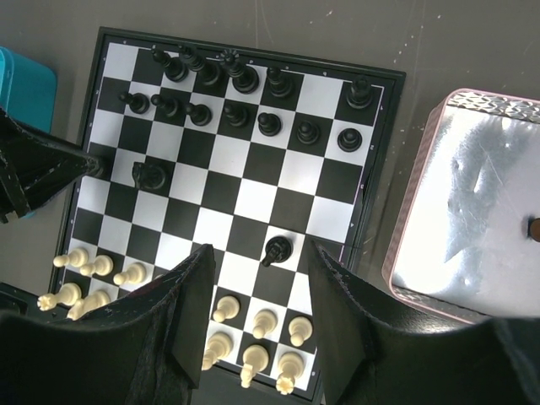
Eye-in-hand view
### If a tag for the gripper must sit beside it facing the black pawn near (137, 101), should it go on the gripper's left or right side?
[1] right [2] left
[2] left

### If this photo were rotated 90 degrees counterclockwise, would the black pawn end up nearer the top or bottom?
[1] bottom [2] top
[1] bottom

